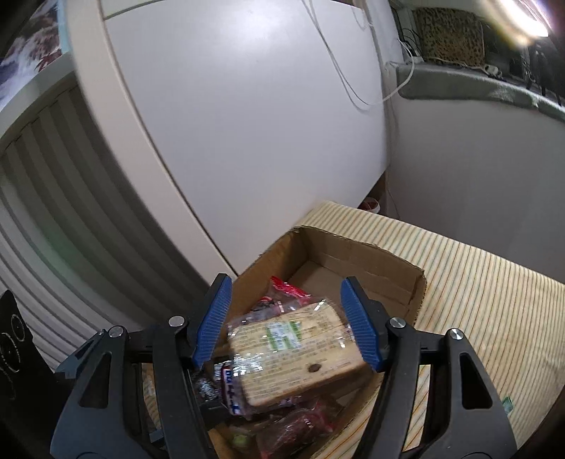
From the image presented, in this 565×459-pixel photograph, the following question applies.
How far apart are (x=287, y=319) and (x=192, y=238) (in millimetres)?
136

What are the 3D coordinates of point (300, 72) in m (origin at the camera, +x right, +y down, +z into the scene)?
(0.028, -0.235, 0.280)

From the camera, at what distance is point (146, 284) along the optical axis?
32.7 cm

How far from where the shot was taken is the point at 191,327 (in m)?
0.069

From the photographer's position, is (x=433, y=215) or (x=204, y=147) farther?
(x=433, y=215)

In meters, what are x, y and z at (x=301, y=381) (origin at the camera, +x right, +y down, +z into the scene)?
(0.015, 0.121, 0.135)

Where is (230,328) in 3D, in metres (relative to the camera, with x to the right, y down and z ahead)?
(-0.048, 0.097, 0.182)

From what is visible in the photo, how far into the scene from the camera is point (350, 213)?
1.092ft

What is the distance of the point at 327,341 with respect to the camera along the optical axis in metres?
0.159

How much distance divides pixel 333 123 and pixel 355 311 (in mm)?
371

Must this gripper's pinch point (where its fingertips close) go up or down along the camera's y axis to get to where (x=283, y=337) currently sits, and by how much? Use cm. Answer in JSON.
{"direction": "down", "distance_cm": 6.1}

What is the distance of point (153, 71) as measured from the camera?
0.145 meters

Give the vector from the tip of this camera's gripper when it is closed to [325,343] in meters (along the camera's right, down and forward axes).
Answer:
(0.034, 0.063, 0.030)

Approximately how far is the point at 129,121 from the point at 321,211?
0.304m

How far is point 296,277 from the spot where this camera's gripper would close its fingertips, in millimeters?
145

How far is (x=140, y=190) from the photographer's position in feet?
0.568

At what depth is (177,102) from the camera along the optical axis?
0.583 ft

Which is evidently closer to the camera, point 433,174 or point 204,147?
point 204,147

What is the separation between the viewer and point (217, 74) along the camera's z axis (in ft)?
0.643

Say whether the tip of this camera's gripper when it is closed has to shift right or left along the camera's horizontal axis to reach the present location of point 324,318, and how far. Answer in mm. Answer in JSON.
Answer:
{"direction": "right", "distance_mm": 36}

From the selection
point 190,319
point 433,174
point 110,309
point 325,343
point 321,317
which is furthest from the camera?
point 433,174

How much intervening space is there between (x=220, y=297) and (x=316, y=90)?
351 mm

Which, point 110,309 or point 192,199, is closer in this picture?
point 192,199

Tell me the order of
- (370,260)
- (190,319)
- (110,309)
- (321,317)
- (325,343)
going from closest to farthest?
(190,319) → (325,343) → (321,317) → (370,260) → (110,309)

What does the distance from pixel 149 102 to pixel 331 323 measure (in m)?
0.266

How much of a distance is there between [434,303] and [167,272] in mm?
413

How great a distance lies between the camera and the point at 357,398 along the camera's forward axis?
13.6 cm
